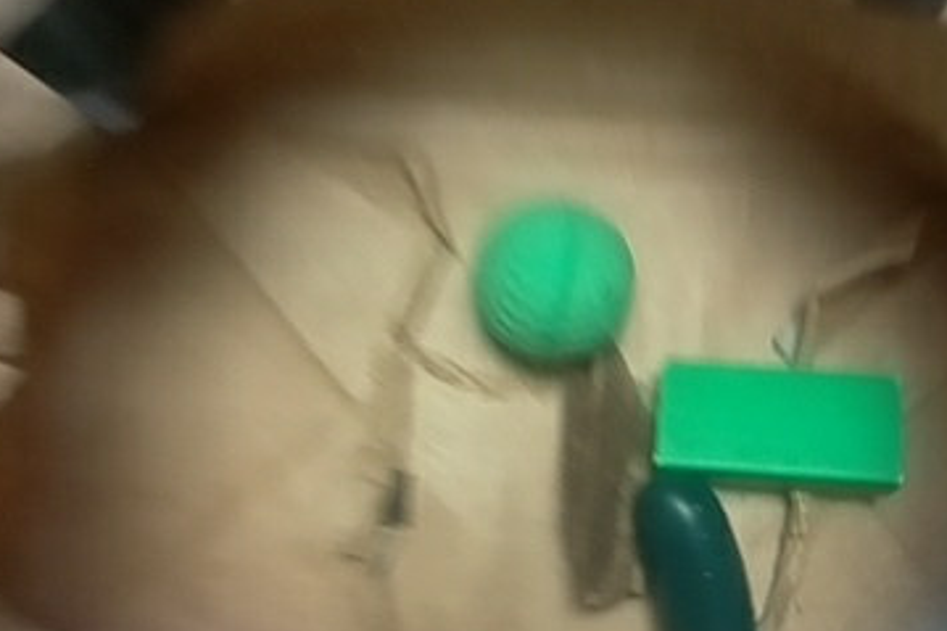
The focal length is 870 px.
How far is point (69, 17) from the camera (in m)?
0.141
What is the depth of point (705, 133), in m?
0.235
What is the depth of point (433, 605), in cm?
21.9
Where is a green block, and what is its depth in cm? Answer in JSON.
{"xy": [747, 426], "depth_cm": 21.1}
